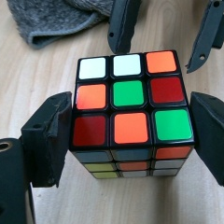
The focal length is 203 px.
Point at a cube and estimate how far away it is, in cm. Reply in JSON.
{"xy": [131, 98], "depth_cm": 9.0}
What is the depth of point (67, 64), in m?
0.20
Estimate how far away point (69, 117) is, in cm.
8.6
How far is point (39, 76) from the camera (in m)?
0.19
